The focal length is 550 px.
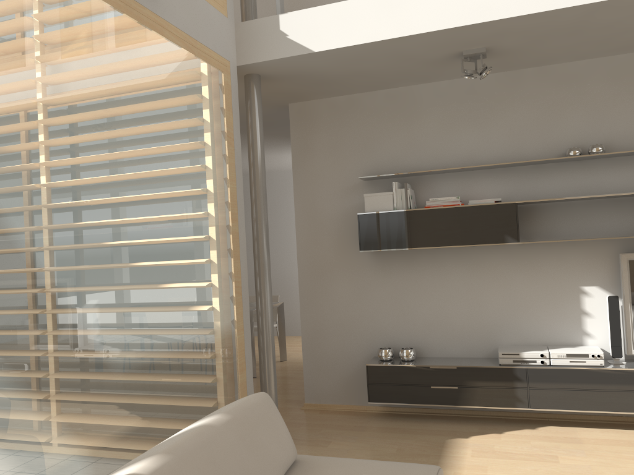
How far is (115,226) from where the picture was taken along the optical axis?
2539mm

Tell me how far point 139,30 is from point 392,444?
307 cm

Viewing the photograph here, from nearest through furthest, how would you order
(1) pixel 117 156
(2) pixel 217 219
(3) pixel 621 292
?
(1) pixel 117 156
(2) pixel 217 219
(3) pixel 621 292

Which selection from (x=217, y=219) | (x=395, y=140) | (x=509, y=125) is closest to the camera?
(x=217, y=219)

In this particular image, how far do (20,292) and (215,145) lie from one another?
1.72 metres

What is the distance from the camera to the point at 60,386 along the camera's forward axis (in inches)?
85.8

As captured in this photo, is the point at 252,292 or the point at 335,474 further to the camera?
the point at 252,292

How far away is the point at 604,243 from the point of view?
4.07m

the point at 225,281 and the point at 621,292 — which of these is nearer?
the point at 225,281

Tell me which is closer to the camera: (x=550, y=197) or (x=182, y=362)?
(x=182, y=362)

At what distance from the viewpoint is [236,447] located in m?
1.77

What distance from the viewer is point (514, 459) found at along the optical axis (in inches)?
136

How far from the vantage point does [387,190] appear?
4.60 meters

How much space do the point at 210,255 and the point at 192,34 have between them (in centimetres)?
134

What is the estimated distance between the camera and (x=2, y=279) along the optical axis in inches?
77.0

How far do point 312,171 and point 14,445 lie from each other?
10.9 ft

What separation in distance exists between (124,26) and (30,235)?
1.20 meters

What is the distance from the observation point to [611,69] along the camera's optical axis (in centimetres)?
406

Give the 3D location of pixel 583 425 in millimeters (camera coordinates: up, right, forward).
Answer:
(-1374, 1948, 4013)

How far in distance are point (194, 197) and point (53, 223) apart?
3.54ft

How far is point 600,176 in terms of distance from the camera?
408 centimetres

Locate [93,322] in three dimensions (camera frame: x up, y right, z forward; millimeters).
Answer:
(-368, -964, 2371)

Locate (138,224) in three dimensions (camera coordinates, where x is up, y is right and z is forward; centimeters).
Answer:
(7, -88, 270)
